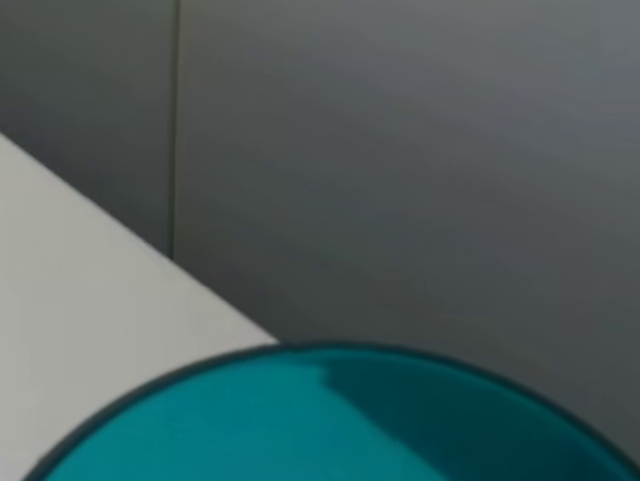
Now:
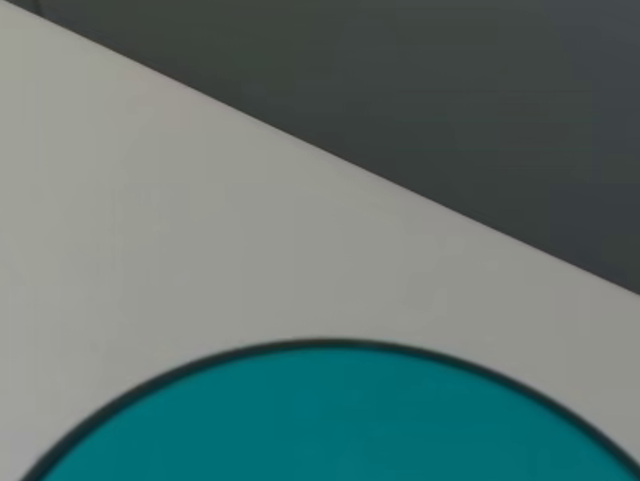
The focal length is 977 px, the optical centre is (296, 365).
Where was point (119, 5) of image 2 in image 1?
[240, 236]
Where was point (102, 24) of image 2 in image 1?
[220, 244]
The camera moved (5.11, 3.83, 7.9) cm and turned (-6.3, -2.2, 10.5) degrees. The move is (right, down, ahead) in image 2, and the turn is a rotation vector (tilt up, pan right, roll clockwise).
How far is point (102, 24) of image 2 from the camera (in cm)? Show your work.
Match in image 1: (220, 244)
Lens distortion: small
With the camera's turn undone = (220, 244) rotated by (6.3, 2.2, -10.5) degrees = (225, 147)
Shift in x = 225 - 102 = 123 px
Pixels from centre = 225 - 296 = -71 px
Depth = (focal length * move right - pixels from centre * move ahead) / shift = (977 * 5.11 - (-71) * 7.9) / 123 = (4992.47 - (-560.9)) / 123 = 5553.37 / 123 = 45.1 cm
